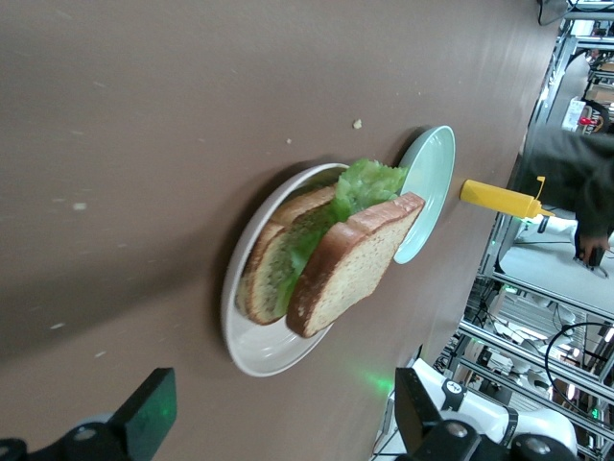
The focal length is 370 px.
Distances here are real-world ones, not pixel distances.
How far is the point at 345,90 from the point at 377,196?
9.6 cm

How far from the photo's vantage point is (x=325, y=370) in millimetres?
507

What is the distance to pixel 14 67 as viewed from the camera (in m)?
0.14

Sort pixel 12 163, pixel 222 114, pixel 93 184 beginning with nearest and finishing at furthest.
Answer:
pixel 12 163
pixel 93 184
pixel 222 114

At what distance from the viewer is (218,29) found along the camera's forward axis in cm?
20.4

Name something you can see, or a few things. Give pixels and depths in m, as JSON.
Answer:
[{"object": "sandwich", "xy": [337, 260], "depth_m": 0.241}, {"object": "plate", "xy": [262, 348], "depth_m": 0.338}]

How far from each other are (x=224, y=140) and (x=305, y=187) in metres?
0.09

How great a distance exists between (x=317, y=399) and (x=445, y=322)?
863 millimetres

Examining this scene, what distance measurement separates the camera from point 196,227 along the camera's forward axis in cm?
24.0

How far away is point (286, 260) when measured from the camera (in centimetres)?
28.8

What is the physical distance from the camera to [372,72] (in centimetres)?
34.9

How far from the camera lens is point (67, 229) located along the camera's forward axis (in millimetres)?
176

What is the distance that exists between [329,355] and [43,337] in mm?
373

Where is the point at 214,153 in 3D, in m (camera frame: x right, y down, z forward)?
(-0.060, -0.051, 0.232)

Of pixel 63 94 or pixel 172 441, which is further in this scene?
pixel 172 441

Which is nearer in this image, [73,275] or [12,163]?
[12,163]

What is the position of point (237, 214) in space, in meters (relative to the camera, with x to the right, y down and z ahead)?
(-0.052, -0.014, 0.267)

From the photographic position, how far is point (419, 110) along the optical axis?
468 millimetres
